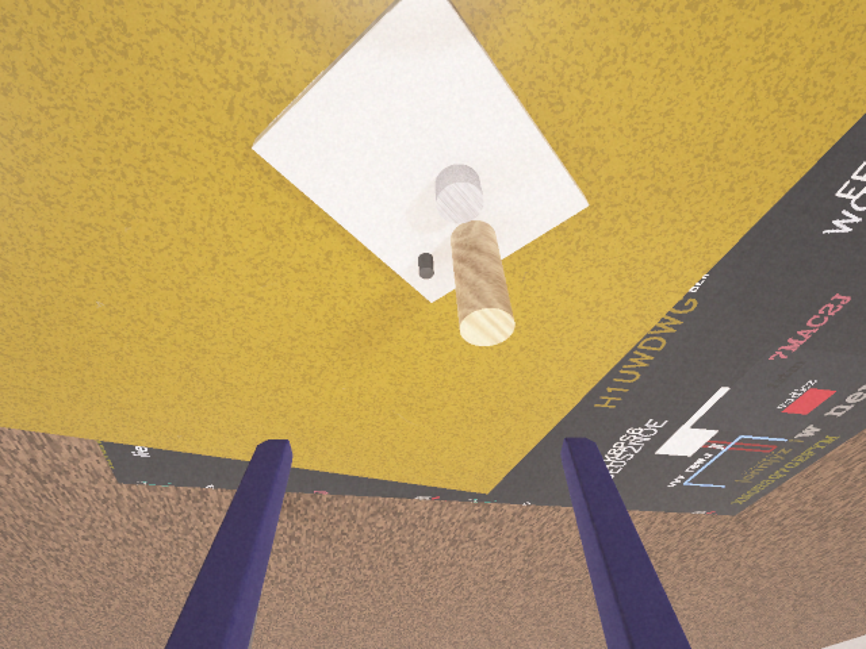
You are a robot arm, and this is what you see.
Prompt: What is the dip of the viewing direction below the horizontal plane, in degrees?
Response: 44°

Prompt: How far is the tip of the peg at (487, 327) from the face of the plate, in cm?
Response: 7 centimetres

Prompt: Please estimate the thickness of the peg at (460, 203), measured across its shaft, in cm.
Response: 2 centimetres

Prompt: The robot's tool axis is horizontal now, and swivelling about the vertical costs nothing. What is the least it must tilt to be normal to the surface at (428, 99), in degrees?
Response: 90°

